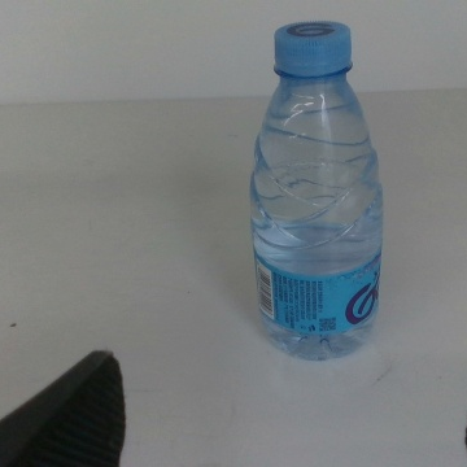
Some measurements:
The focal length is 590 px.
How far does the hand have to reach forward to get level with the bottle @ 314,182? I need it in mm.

142 millimeters

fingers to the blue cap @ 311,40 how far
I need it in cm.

14.9 centimeters

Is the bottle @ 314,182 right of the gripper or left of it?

right

